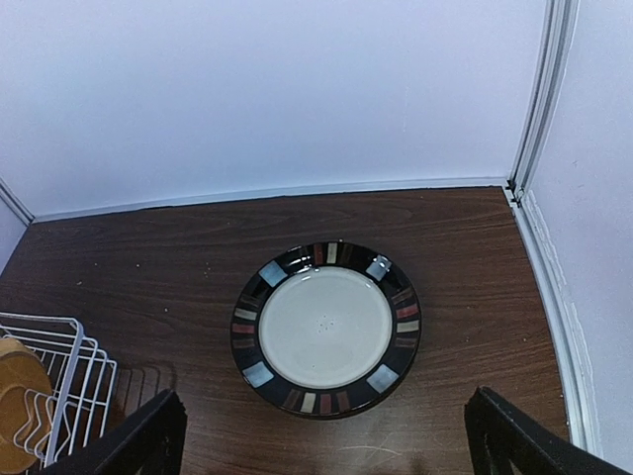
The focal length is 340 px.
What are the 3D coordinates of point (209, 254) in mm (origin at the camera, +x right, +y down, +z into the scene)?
(-172, 30, 497)

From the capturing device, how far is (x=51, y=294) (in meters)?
0.497

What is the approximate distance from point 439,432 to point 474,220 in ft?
0.994

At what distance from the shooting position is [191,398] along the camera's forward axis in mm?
355

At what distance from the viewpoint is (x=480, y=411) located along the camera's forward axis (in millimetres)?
83

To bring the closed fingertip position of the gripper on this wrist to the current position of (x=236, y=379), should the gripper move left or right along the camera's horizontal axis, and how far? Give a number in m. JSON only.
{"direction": "left", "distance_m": 0.102}

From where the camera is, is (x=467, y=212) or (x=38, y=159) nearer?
(x=467, y=212)

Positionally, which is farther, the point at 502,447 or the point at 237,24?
the point at 237,24

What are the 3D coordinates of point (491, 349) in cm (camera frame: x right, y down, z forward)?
(19.7, 13.3, 34.1)

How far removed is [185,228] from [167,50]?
0.958 feet

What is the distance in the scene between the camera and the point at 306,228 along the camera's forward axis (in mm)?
503

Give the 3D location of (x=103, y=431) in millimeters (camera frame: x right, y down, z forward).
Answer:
(-290, 261, 328)

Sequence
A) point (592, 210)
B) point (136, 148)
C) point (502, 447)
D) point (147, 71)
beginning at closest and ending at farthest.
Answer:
point (502, 447) → point (592, 210) → point (147, 71) → point (136, 148)

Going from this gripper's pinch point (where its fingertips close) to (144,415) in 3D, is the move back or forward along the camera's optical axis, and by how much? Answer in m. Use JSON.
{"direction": "back", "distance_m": 0.019}

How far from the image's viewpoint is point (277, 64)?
1.348 feet

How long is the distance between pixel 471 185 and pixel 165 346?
52.3 centimetres

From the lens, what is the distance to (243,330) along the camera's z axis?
0.383 m

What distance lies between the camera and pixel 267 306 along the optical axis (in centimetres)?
41.0

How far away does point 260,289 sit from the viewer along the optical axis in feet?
1.374

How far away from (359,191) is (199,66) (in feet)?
1.026

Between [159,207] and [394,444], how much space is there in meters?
0.559

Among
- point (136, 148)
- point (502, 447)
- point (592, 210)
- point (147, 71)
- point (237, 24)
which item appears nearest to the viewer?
point (502, 447)

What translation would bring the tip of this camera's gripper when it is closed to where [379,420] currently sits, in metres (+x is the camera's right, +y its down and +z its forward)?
(0.060, 0.141, 0.223)

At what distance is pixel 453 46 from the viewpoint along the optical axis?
36.8 centimetres

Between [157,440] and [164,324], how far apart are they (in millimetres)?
401

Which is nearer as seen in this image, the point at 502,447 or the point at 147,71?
the point at 502,447

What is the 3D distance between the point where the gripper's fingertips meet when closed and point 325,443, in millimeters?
271
